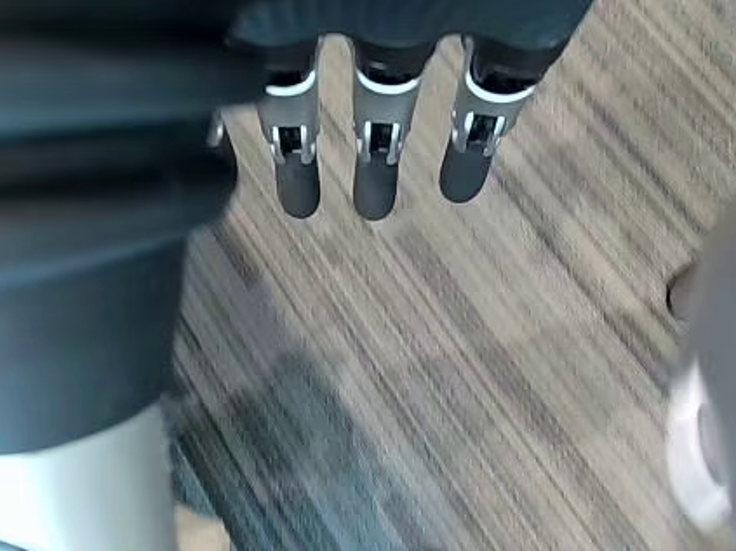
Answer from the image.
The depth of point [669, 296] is 52 cm.
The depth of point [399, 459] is 58 cm.
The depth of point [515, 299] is 57 cm.
